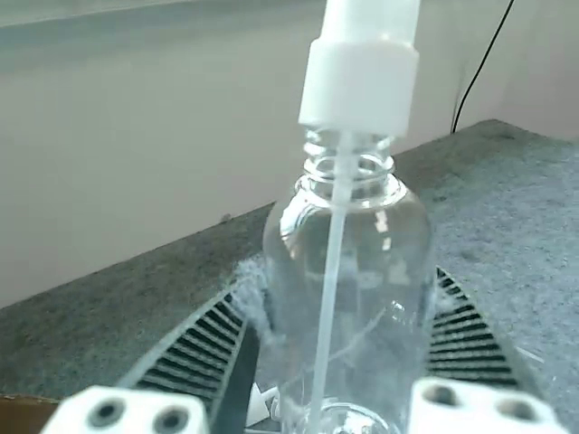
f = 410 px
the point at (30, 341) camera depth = 14.7 inches.
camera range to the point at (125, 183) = 16.5 inches.
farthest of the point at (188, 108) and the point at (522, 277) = The point at (188, 108).
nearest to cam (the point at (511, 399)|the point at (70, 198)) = The point at (511, 399).
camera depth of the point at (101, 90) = 14.9 inches.
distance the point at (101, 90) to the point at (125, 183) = 3.6 inches.
